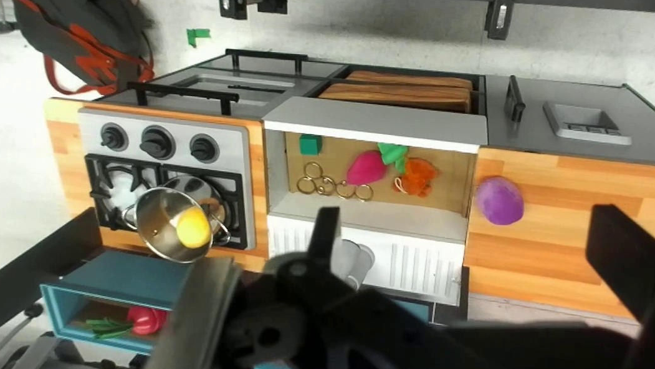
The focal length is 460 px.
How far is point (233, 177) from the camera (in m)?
0.739
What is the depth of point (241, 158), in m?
0.724
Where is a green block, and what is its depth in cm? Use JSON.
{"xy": [308, 140], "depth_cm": 77.6}
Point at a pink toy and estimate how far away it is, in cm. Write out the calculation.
Location: (367, 170)
Edge pixels: (347, 176), (382, 162)
Size in pixels = √((382 − 347)² + (176 − 162)²) = 38 px
Real size ≈ 6.6 cm
Distance from the camera = focal length × real size ÷ size in pixels = 460 × 6.6 ÷ 38 = 79.9 cm
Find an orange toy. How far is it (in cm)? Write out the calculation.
Location: (419, 170)
Edge pixels: (409, 194), (423, 159)
Size in pixels = √((423 − 409)² + (194 − 159)²) = 38 px
Real size ≈ 6.4 cm
Distance from the camera = focal length × real size ÷ size in pixels = 460 × 6.4 ÷ 38 = 77.5 cm
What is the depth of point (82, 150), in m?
0.801
